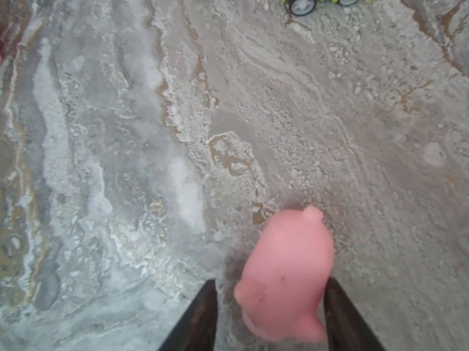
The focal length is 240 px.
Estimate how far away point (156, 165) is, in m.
0.112
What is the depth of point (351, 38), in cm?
11.8
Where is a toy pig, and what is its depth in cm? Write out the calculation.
Pixel: (280, 288)
Endpoints: (243, 269), (328, 277)
Size in the image = √((328 − 243)² + (277 − 269)²) = 85 px
Actual size ≈ 3.1 cm
Distance = focal length × actual size ÷ size in the image = 240 × 3.1 ÷ 85 = 8.8 cm
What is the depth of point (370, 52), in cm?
11.7
